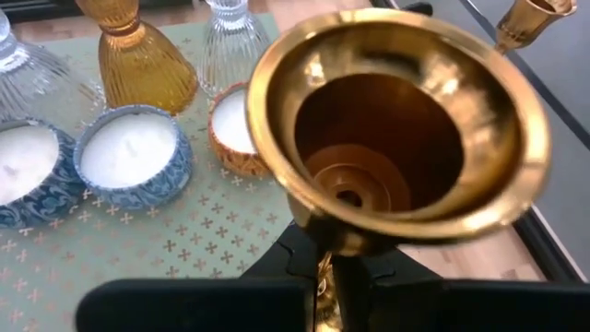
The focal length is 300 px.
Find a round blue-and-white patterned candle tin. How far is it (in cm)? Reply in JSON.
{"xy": [132, 152], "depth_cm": 17.4}
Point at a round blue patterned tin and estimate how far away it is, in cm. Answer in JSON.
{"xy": [144, 195], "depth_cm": 16.4}
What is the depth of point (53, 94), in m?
0.195
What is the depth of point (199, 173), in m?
0.202
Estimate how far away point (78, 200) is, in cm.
18.4
